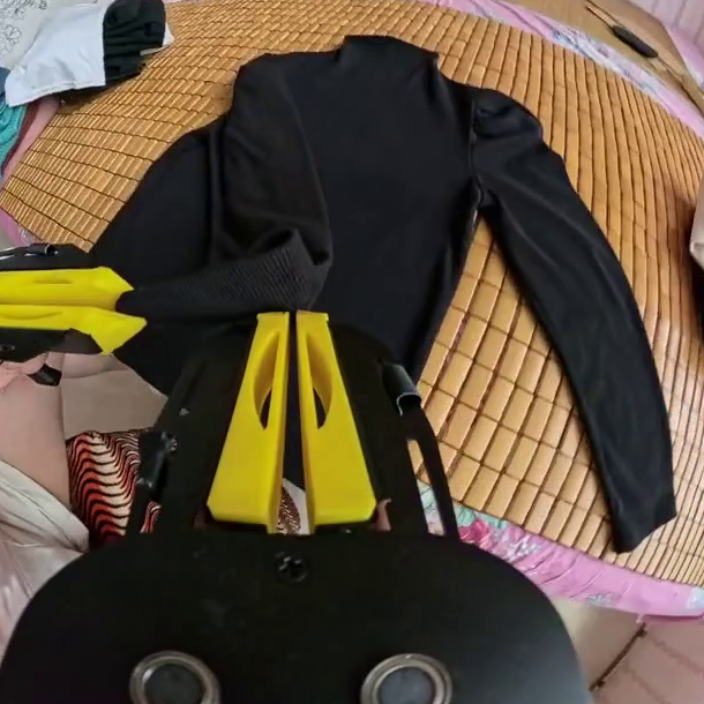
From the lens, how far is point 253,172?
33.0 centimetres

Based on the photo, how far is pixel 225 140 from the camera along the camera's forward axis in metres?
0.337

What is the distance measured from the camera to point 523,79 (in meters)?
0.362

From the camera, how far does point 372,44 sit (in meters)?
0.364

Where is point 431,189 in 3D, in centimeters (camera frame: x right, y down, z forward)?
(9.1, -17.2, 32.1)

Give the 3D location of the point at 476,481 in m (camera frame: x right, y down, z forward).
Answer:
(0.114, 0.117, 0.274)

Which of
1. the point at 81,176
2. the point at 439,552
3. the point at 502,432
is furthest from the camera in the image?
the point at 81,176

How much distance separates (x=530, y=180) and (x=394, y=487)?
1.295 ft

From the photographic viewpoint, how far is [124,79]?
39.5 centimetres

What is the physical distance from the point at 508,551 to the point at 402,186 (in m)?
0.385

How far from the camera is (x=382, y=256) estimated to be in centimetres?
30.9

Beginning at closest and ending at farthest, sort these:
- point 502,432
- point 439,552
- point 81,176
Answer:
point 439,552 → point 502,432 → point 81,176

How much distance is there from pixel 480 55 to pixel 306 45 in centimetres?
30.0

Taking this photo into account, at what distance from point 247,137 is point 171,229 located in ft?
0.504

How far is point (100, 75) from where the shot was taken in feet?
1.124

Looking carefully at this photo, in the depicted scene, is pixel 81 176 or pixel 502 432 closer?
pixel 502 432

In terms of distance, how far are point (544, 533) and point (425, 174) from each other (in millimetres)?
388

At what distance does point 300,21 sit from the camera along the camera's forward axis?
412 millimetres

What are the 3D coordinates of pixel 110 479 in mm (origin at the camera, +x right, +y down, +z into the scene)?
(-275, 162, 297)

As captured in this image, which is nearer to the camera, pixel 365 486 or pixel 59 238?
pixel 365 486

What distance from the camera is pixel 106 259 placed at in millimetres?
322

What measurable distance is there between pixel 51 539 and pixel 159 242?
374 mm
